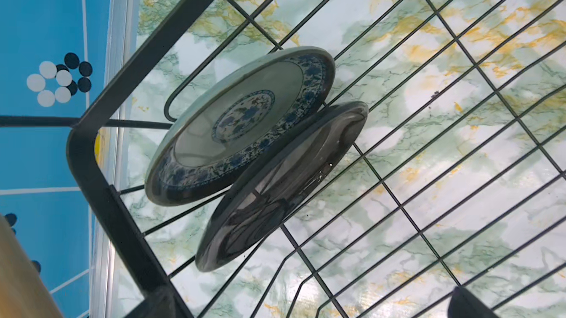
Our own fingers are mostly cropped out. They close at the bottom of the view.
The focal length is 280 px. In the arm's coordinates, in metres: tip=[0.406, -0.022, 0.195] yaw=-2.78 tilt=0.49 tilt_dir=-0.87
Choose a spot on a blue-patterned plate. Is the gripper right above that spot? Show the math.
Blue-patterned plate: pixel (236, 124)
Going straight down, the gripper lands at: (338, 194)
Gap right in the picture ~ -0.070 m
Gap up in the picture ~ 0.061 m
Picture right, in the arm's axes = (cos(yaw), sin(yaw)) = (cos(-2.78), sin(-2.78)) = (-0.935, -0.354)
Picture up, in the arm's axes = (-sin(yaw), cos(yaw)) = (0.354, -0.935)
Move = gap right * picture right + gap up * picture up = -0.070 * (-0.935, -0.354) + 0.061 * (0.354, -0.935) = (0.087, -0.032) m
New position = tip + move = (0.406, -0.022) + (0.087, -0.032) = (0.493, -0.054) m
Distance to move = sqrt(0.087**2 + (-0.032)**2) = 0.093 m
Lined up (within 0.02 m)? 0.093 >= 0.02, so no
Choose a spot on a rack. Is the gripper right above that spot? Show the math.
Rack: pixel (499, 88)
Going straight down, the gripper lands at: (338, 194)
Gap right in the picture ~ 0.139 m
Gap up in the picture ~ 0.091 m
Picture right, in the arm's axes = (cos(yaw), sin(yaw)) = (cos(-2.78), sin(-2.78)) = (-0.935, -0.354)
Picture up, in the arm's axes = (-sin(yaw), cos(yaw)) = (0.354, -0.935)
Move = gap right * picture right + gap up * picture up = 0.139 * (-0.935, -0.354) + 0.091 * (0.354, -0.935) = (-0.098, -0.134) m
New position = tip + move = (0.406, -0.022) + (-0.098, -0.134) = (0.308, -0.156) m
Distance to move = sqrt((-0.098)**2 + (-0.134)**2) = 0.166 m
Lined up (within 0.02 m)? 0.166 >= 0.02, so no
